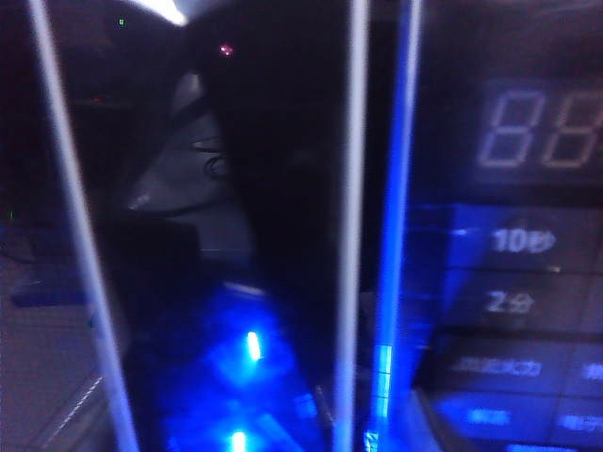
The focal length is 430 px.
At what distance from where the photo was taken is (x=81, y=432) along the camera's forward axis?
0.262 ft

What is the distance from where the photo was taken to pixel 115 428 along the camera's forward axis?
0.305 ft
